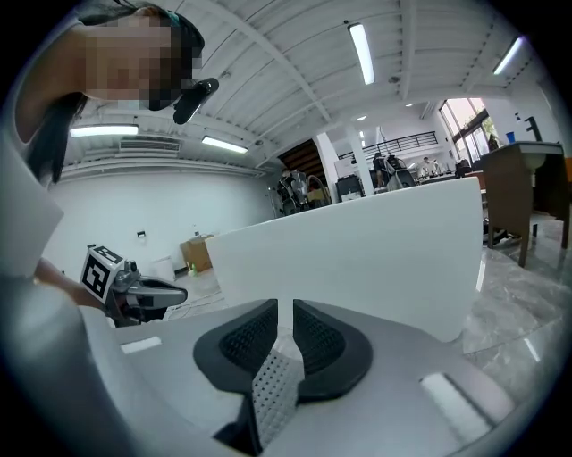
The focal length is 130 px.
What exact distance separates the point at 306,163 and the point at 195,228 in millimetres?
3897

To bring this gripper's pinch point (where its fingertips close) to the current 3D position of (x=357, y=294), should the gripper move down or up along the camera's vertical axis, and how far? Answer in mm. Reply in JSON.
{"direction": "down", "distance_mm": 154}

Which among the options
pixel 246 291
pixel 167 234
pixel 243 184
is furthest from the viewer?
pixel 243 184

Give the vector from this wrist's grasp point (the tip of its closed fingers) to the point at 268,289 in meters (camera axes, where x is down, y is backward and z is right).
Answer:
(0.226, -0.506, -0.077)

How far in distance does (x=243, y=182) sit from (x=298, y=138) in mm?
2344

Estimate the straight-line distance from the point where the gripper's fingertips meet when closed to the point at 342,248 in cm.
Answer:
33.9

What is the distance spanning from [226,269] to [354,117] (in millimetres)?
3855

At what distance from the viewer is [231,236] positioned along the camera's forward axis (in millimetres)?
685

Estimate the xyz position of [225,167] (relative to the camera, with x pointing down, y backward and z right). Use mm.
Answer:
(-1811, -3451, -1718)

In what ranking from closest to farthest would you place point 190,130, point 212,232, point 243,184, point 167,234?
point 190,130 < point 167,234 < point 212,232 < point 243,184

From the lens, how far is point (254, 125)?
2563mm

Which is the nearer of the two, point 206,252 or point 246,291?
point 246,291

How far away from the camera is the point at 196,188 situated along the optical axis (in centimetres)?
312.3

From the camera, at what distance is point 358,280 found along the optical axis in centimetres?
38.3

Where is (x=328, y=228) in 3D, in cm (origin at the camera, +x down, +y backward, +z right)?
(-0.9, -40.7, 13.0)

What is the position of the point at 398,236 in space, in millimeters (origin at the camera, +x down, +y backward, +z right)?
(16, -304, 301)

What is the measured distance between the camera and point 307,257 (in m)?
0.465

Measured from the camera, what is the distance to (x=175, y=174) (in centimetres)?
269.3

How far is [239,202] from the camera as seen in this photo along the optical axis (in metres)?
4.198

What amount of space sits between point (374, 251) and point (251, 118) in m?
3.291

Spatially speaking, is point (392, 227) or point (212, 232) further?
point (212, 232)

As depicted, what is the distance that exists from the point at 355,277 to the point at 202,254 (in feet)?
8.959

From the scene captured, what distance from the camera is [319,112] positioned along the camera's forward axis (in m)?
2.532

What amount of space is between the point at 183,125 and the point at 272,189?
4047mm

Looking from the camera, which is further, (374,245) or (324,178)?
(324,178)

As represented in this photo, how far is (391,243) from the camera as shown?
315mm

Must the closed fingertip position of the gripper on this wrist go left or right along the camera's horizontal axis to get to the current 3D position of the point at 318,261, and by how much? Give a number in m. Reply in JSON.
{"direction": "right", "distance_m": 0.117}
